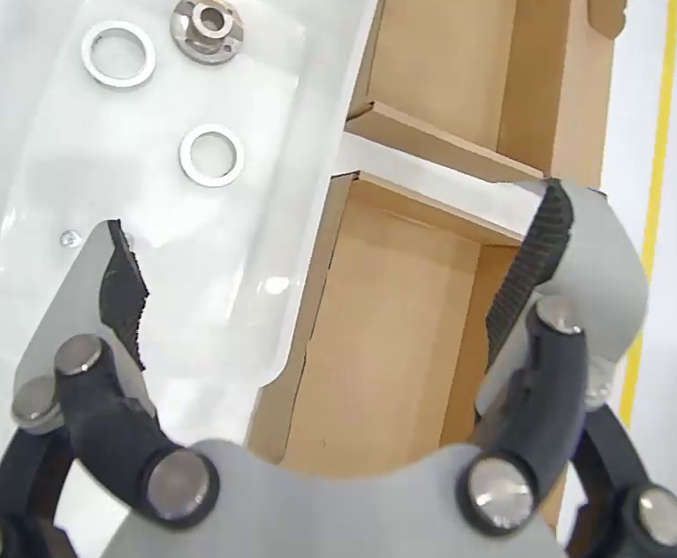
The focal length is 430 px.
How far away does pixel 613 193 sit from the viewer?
67.71 inches

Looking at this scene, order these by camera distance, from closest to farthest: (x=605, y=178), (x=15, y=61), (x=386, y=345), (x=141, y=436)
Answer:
1. (x=141, y=436)
2. (x=15, y=61)
3. (x=386, y=345)
4. (x=605, y=178)

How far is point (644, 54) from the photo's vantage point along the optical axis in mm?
1748

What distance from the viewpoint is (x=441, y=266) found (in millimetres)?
443

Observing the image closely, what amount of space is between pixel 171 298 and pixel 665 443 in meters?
2.540

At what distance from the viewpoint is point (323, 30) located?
1.155ft

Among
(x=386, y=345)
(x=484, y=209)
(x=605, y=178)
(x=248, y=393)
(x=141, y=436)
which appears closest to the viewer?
(x=141, y=436)

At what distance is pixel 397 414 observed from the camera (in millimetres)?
439

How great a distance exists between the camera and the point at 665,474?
2097mm

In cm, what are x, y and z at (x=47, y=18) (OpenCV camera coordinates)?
(-20.7, -17.9, 26.5)

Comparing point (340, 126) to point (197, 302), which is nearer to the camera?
point (340, 126)

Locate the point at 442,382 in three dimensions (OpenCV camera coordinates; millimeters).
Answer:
(102, 107, 461)

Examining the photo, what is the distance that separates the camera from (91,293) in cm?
9.5

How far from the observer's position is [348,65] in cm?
27.6

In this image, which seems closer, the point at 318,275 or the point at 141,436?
the point at 141,436

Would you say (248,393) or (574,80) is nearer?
(248,393)

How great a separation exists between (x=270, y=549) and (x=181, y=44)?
13.25 inches

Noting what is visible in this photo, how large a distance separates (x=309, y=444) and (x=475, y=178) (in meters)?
0.312

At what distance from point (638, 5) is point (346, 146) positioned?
7.314 ft

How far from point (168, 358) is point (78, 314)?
0.261 meters

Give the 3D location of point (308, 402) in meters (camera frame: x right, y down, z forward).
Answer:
(-0.030, 0.106, 0.394)

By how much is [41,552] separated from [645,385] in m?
2.397

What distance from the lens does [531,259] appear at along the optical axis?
0.325 ft
